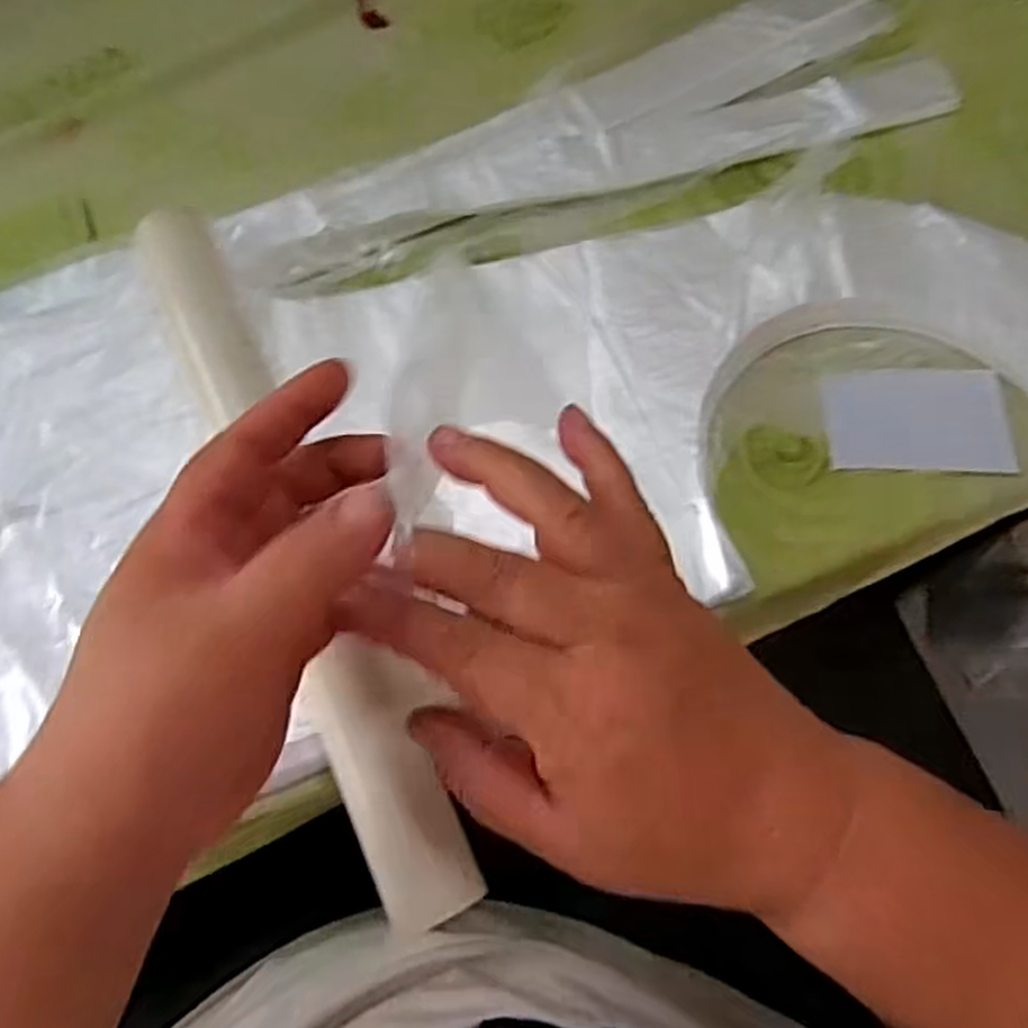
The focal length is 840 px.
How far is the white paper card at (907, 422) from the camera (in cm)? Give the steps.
Edges: (823, 425), (1011, 425)
True size ≈ 9.6 cm
Size in the image = 1011 - 823 = 188 px
Depth = focal length × true size / size in the image = 840 × 9.6 / 188 = 42.9 cm
